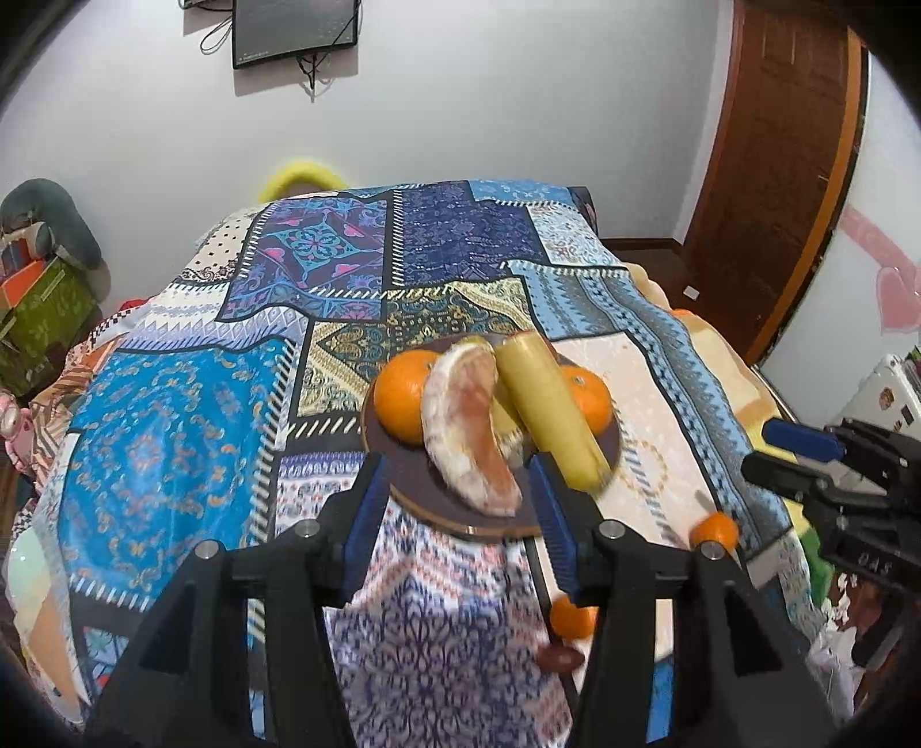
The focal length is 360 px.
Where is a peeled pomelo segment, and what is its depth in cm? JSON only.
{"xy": [461, 447], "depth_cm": 19.2}
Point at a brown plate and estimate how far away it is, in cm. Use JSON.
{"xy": [417, 484], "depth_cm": 21.8}
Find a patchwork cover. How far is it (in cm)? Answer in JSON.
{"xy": [219, 424], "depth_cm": 23.8}
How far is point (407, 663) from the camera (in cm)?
14.7
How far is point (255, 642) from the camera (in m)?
0.137
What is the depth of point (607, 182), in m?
1.463
